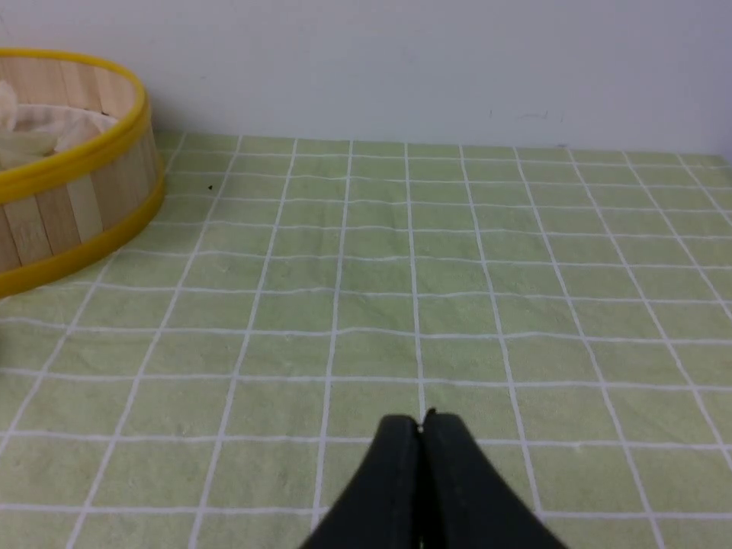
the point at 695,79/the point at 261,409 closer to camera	point at 261,409
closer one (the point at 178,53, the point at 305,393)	point at 305,393
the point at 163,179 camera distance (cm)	52.7
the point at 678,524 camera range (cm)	28.8
